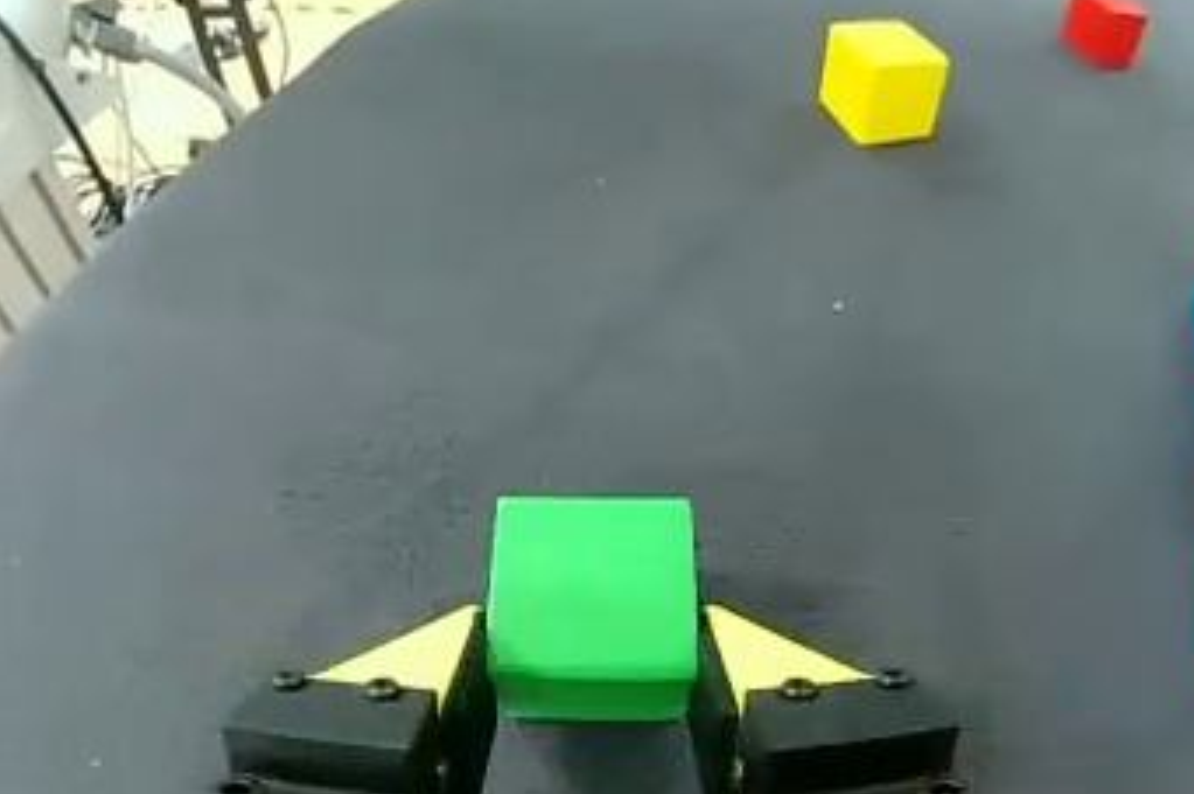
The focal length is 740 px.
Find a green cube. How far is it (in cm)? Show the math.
Position in the image: (589, 592)
Opposite edges: (488, 610), (695, 610)
Size in pixels = 695 - 488 = 207 px
Real size ≈ 2.9 cm
Distance = focal length × real size / size in pixels = 740 × 2.9 / 207 = 10.4 cm
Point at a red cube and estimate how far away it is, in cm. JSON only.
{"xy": [1104, 26], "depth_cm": 26.5}
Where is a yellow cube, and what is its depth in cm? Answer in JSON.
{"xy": [887, 68], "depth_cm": 20.4}
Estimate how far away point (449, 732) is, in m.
0.077
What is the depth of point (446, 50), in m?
0.271
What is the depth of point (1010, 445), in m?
0.148
